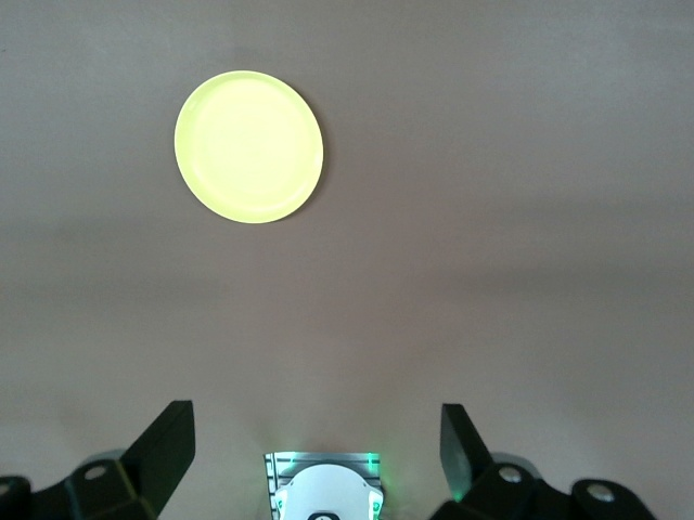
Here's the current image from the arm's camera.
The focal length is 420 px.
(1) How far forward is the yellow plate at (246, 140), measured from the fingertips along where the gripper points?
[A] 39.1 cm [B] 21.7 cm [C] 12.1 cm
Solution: A
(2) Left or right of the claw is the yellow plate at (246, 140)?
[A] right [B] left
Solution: B
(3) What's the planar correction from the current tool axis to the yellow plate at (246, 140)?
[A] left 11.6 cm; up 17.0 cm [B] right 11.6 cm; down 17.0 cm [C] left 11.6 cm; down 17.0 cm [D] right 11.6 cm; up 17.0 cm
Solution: A
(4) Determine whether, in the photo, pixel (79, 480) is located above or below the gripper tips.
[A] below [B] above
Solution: A
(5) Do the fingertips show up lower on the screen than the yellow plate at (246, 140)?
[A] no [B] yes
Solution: B
